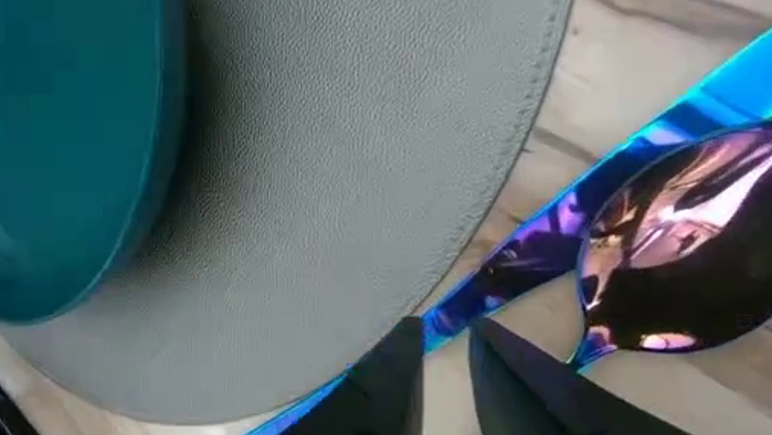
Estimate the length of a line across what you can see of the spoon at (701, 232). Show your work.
Physical size ≈ 4.4 cm
Opposite edges: (683, 149), (726, 342)
Apparent size = √((726 − 683)² + (342 − 149)²) = 198 px
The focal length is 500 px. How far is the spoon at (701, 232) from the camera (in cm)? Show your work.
Depth = focal length × physical size ÷ apparent size = 500 × 4.4 ÷ 198 = 11.1 cm
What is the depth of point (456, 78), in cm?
14.4
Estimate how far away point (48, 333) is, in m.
0.242
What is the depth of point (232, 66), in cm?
17.8
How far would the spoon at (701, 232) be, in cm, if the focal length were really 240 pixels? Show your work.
Depth = focal length × physical size ÷ apparent size = 240 × 4.4 ÷ 198 = 5.3 cm
